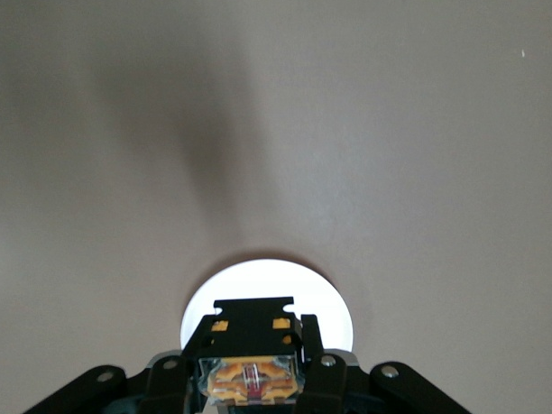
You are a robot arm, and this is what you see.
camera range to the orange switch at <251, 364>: 0.123 metres.
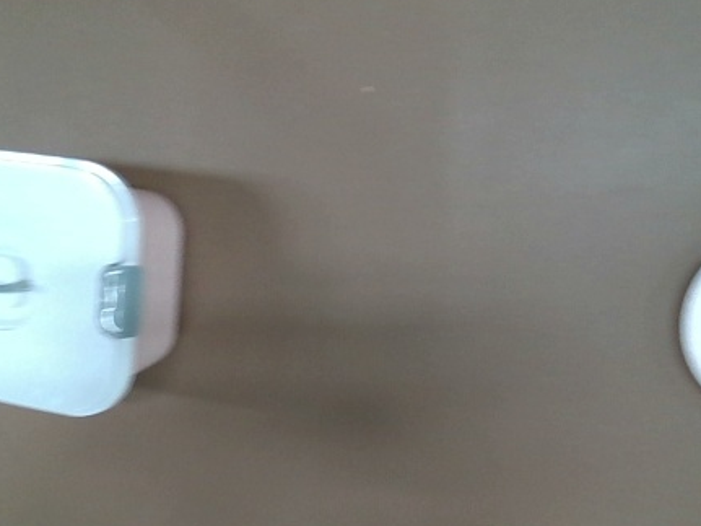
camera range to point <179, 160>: 0.697 metres.
